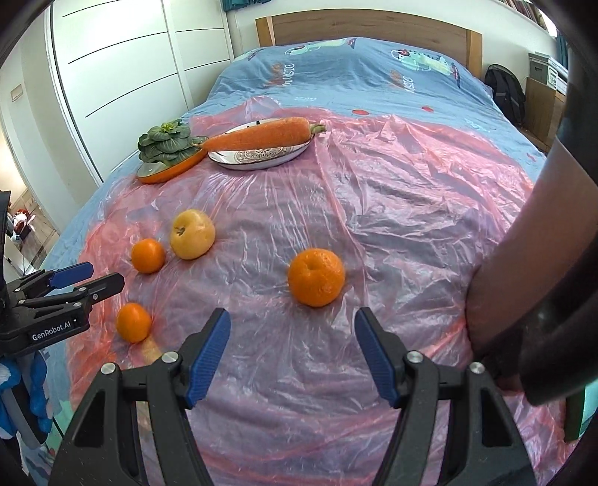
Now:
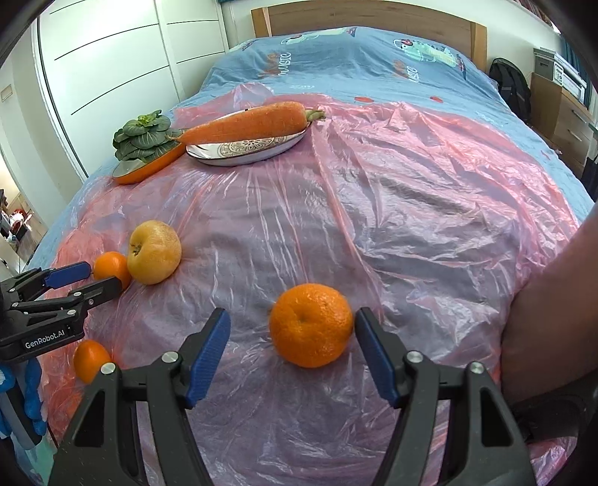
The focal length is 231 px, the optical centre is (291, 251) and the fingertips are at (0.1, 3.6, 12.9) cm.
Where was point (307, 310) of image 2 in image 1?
[314, 261]
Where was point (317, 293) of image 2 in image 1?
[320, 252]
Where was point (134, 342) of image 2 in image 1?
[176, 302]
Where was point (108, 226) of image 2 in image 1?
[142, 217]
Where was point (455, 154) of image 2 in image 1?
[433, 160]
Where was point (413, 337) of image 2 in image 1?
[388, 287]
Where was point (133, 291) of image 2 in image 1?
[172, 266]
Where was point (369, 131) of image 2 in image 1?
[362, 142]
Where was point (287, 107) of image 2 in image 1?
[294, 122]
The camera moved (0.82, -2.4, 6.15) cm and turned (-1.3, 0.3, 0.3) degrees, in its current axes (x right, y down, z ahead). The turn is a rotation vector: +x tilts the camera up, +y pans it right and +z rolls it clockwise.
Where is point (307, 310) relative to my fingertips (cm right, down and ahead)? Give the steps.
Match in image 1: (314, 261)
Lens distortion: small
With the camera's turn undone = (314, 261) rotated by (1.3, -0.3, -0.3) degrees = (313, 256)
Parallax in y = 256 - 310 = -54 px
Pixels from centre = 256 - 251 = 5 px
Depth = (focal length · move down - pixels from centre · move ahead) / parallax = (231 · (-2.4) - 5 · 6.15) / (-54) = (-554.4 - 30.75) / (-54) = -585.15 / (-54) = 10.8 cm
Right of the camera = (x - centre x) · depth / focal length = (307 - 291) · 10.8 / 231 = 0.7 cm
Down from the camera = (y - centre y) · depth / focal length = (310 - 251) · 10.8 / 231 = 2.8 cm
From the fingertips = (right, down, depth) - fingertips = (0.7, 2.8, 10.8) - (0.1, 3.6, 12.9) = (0.6, -0.8, -2.1) cm
Between the fingers? maybe
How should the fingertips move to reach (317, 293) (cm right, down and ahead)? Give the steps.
Match in image 1: (320, 252)
Lens distortion: small
With the camera's turn undone = (320, 252) rotated by (1.3, -0.3, -0.3) degrees = (319, 247)
Parallax in y = 247 - 293 = -46 px
Pixels from centre = 247 - 251 = -4 px
Depth = (focal length · move down - pixels from centre · move ahead) / parallax = (231 · (-2.4) - (-4) · 6.15) / (-46) = (-554.4 - (-24.6)) / (-46) = -529.8 / (-46) = 11.5 cm
Right of the camera = (x - centre x) · depth / focal length = (317 - 291) · 11.5 / 231 = 1.3 cm
Down from the camera = (y - centre y) · depth / focal length = (293 - 251) · 11.5 / 231 = 2.1 cm
From the fingertips = (right, down, depth) - fingertips = (1.3, 2.1, 11.5) - (0.1, 3.6, 12.9) = (1.2, -1.5, -1.4) cm
Between the fingers? no
